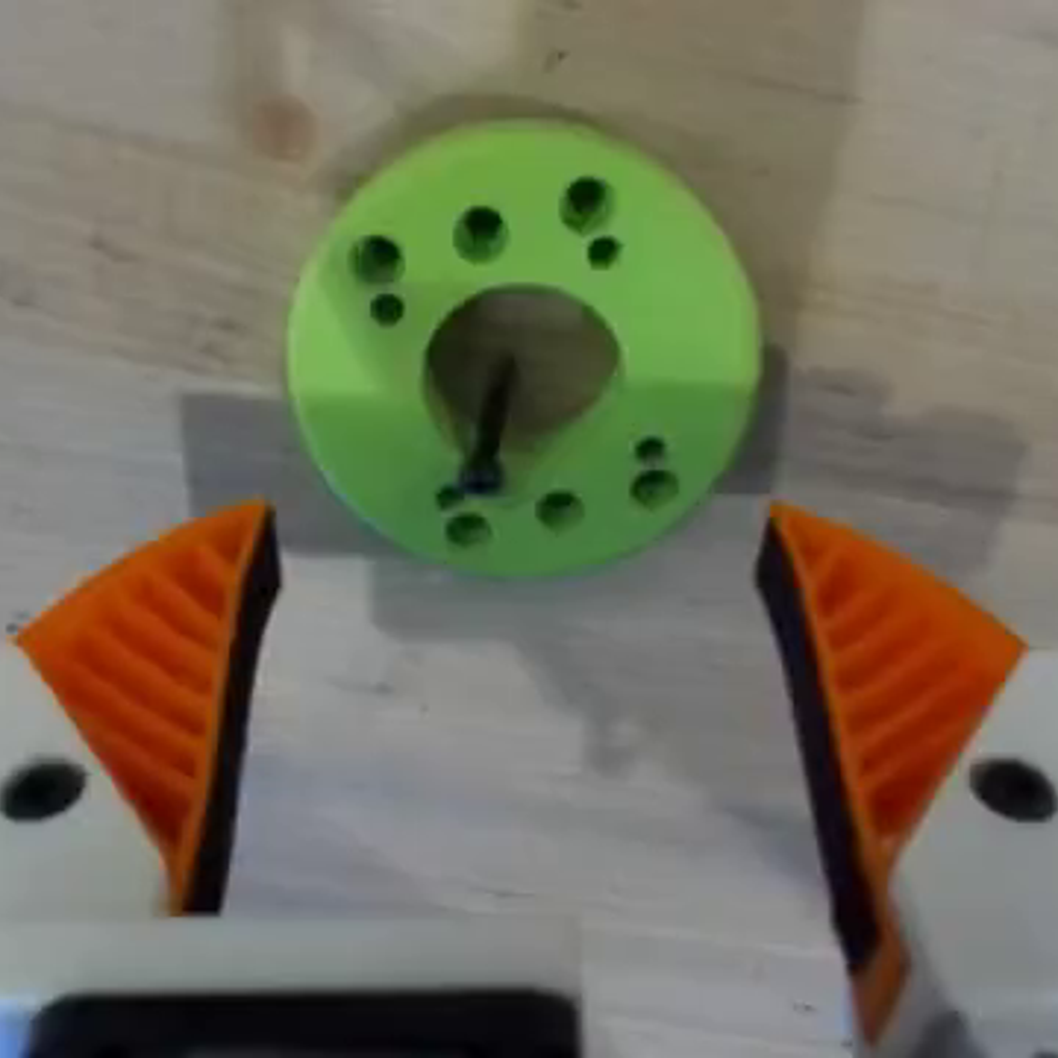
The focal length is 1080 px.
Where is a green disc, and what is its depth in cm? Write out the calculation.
Location: (595, 233)
Endpoints: (362, 514), (687, 190)
Apparent size = √((687 − 362)² + (514 − 190)²) = 459 px
True size ≈ 8.7 cm
Distance from the camera = focal length × true size ÷ apparent size = 1080 × 8.7 ÷ 459 = 20.5 cm
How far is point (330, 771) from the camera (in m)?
0.272
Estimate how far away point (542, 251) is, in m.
0.189
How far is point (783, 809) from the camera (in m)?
0.276
